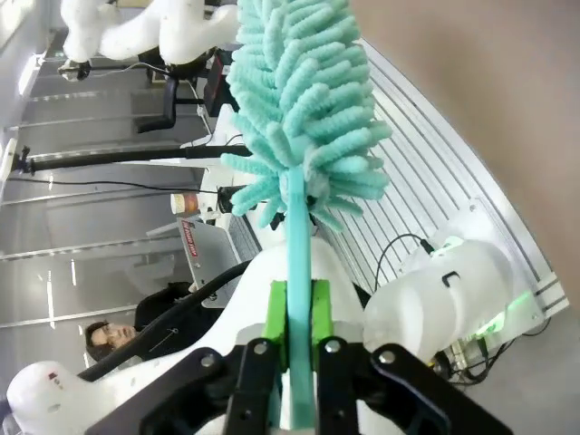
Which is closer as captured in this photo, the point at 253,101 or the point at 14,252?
the point at 253,101

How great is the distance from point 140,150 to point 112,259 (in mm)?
2621

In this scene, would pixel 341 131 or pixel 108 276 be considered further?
pixel 108 276

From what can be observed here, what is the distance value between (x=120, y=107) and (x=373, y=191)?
4491mm

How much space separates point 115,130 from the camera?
11.532 ft

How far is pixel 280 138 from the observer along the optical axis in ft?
0.480

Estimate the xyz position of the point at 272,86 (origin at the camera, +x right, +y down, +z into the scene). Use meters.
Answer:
(-0.009, -0.071, 0.159)

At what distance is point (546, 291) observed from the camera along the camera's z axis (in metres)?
0.380

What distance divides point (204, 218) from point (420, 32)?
1.098 m

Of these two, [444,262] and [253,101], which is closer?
[253,101]

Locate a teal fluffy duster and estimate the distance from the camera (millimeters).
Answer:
(298, 110), 144 millimeters

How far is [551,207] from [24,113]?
469.1 cm

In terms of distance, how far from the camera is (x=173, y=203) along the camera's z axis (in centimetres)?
132.9

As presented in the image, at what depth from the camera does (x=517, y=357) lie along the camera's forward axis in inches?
40.86

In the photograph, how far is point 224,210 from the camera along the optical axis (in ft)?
3.439

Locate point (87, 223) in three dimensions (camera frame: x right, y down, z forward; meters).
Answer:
(-1.992, -0.002, 2.781)

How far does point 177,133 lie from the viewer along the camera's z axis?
365.4 centimetres

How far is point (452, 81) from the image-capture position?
35.5cm
